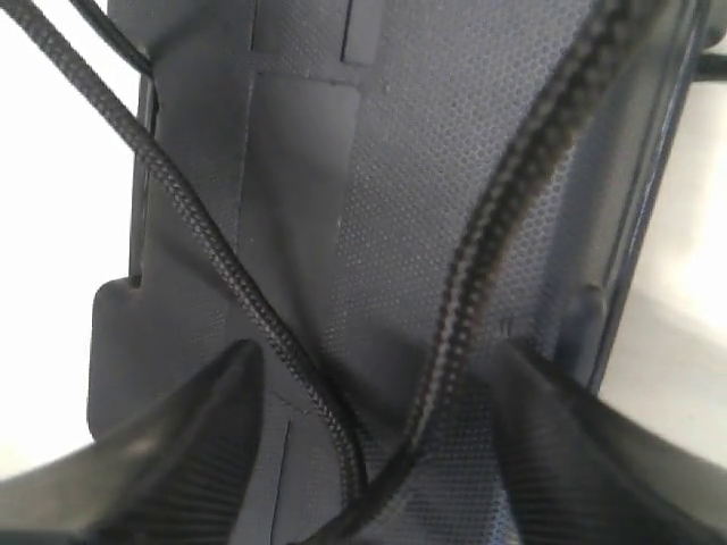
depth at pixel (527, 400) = 9.8 cm
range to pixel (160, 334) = 22.7 cm
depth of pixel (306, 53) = 15.8 cm
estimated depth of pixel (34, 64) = 43.1 cm
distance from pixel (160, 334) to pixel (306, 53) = 13.1 cm
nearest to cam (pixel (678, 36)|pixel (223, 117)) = Pixel (678, 36)
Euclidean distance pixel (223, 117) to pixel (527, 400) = 13.5 cm
